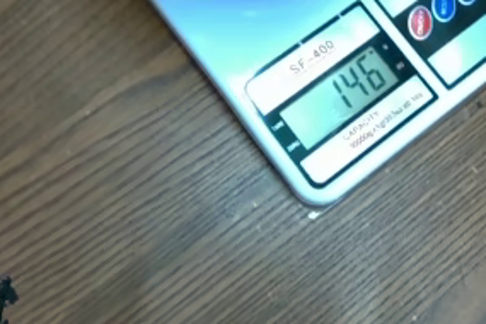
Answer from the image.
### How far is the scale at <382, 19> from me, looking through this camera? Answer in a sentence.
In this image, the depth of the scale at <382, 19> is roughly 24.7 centimetres.

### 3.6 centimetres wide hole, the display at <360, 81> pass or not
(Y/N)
Y.

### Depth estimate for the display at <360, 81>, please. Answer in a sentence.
The estimated depth of the display at <360, 81> from the camera is 24.0 centimetres.

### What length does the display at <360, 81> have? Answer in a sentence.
The actual length of the display at <360, 81> is close to 5.0 centimetres.

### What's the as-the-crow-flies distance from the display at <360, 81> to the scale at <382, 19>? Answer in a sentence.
Measured in 3D, the distance from the display at <360, 81> to the scale at <382, 19> is 3.0 centimetres.

